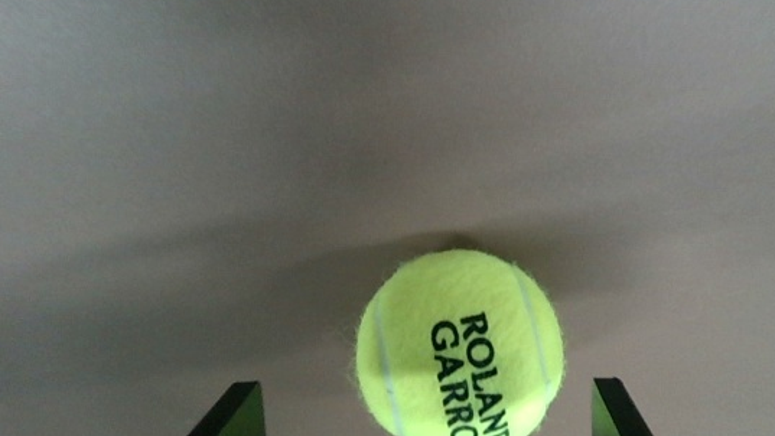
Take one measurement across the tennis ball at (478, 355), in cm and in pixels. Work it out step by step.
True size ≈ 6.6 cm
Opposite edges: (357, 355), (563, 355)
Apparent size = 563 - 357 = 206 px
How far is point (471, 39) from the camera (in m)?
0.18
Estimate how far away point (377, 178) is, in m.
0.20
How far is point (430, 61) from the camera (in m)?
0.18
